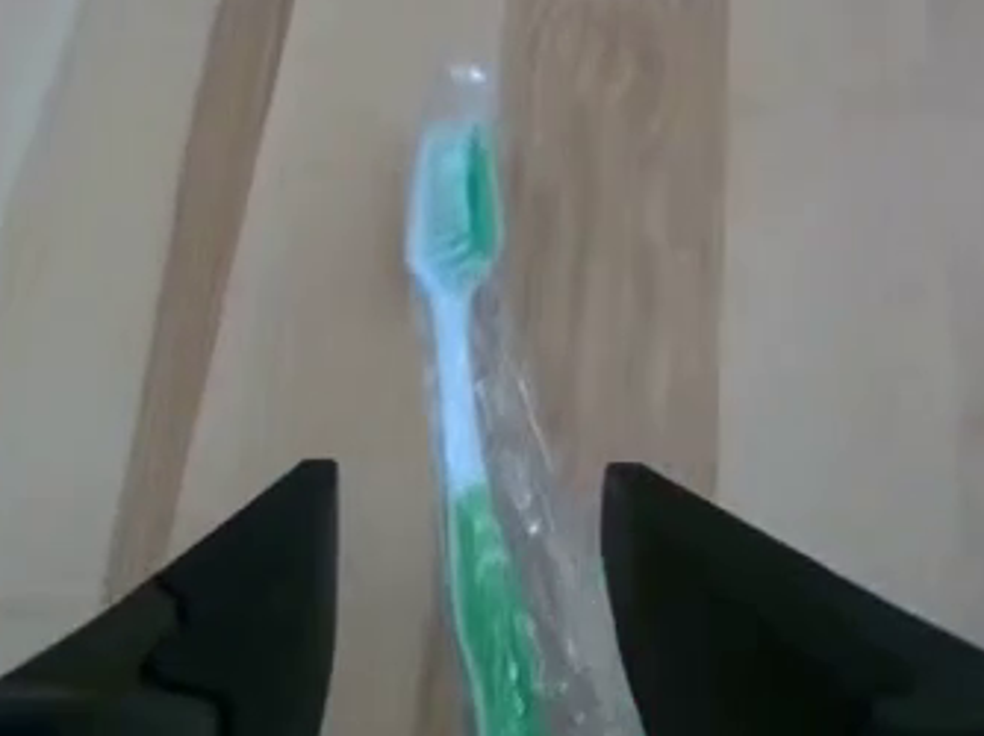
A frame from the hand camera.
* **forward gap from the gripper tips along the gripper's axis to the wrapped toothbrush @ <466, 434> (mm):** 50
